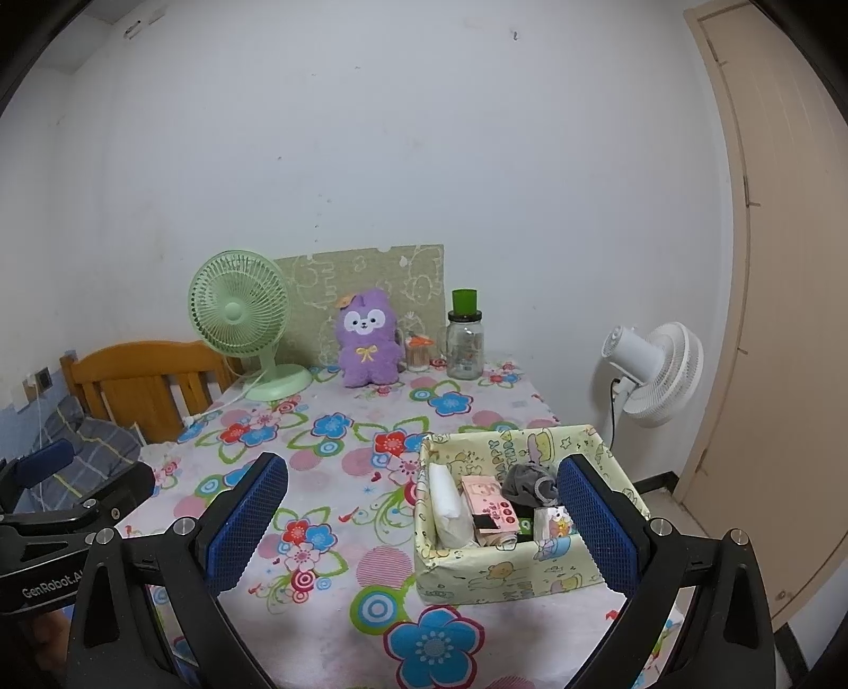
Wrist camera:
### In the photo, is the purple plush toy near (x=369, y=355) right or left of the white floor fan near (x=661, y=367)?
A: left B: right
A

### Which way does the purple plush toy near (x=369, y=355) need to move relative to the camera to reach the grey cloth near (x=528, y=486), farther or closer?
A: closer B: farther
A

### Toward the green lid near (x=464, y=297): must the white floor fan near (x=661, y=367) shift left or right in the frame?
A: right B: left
B

